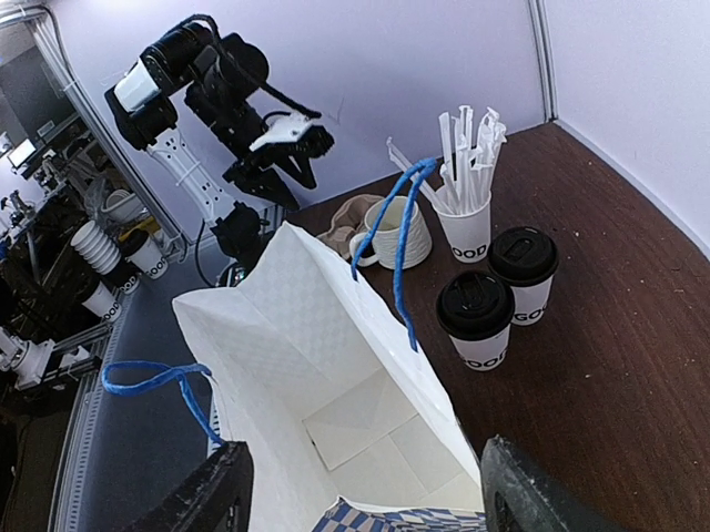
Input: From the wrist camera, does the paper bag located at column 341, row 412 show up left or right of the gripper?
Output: Left
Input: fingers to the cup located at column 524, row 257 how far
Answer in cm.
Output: 36.6 cm
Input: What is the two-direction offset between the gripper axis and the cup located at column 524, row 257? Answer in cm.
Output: Right 18.3 cm, then down 6.8 cm
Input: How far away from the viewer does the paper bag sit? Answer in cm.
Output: 48.1 cm
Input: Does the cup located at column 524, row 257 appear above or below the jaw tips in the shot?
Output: Above
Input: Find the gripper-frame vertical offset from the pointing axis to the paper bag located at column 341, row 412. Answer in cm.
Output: Down 29.0 cm
